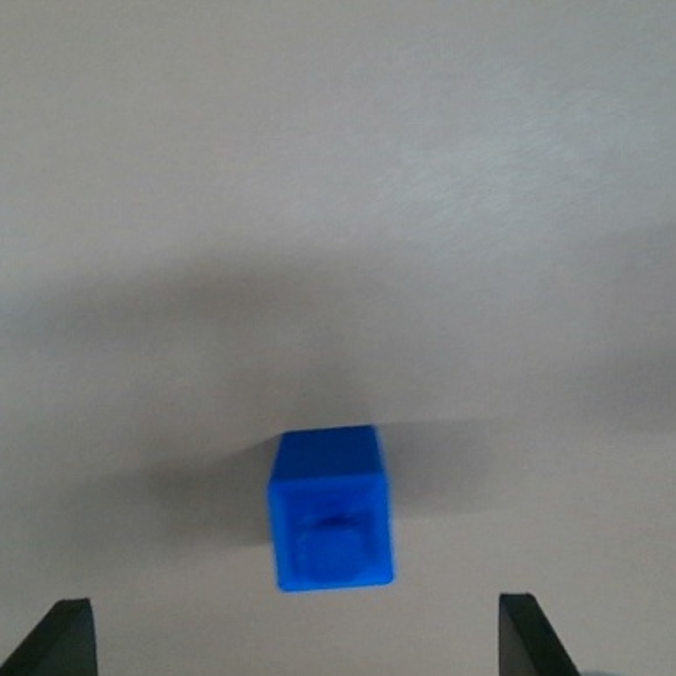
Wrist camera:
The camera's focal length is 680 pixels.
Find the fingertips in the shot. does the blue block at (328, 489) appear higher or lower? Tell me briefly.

The blue block at (328, 489) is higher in the shot.

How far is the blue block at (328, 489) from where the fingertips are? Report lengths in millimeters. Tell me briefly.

approx 103 millimeters

